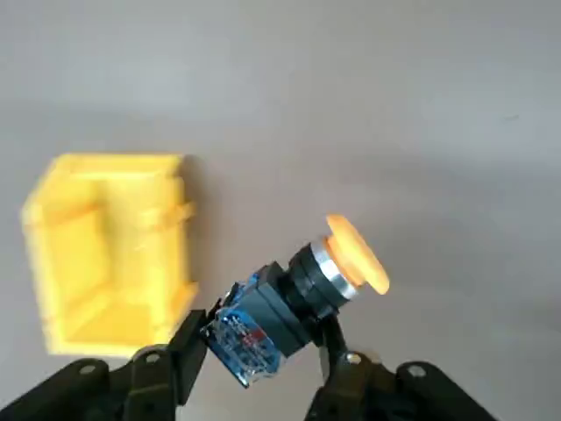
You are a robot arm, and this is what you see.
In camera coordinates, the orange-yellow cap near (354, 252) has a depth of 12.7 centimetres.
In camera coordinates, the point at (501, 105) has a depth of 30.1 centimetres.
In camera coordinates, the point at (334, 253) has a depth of 13.1 centimetres.
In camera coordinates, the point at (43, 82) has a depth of 33.1 centimetres.
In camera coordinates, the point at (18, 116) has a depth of 34.2 centimetres.
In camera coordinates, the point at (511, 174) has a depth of 31.6 centimetres.
